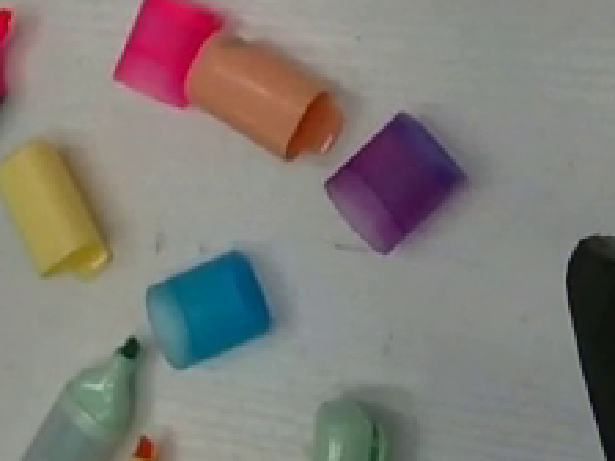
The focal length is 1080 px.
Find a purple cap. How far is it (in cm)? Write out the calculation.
Location: (402, 176)
Edge pixels: (352, 224), (435, 144)
Apparent size = √((435 - 352)² + (224 - 144)²) = 115 px
True size ≈ 3.0 cm
Distance = focal length · true size / apparent size = 1080 · 3.0 / 115 = 28.2 cm
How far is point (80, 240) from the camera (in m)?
0.329
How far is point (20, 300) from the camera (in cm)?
35.6
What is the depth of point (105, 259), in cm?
34.0
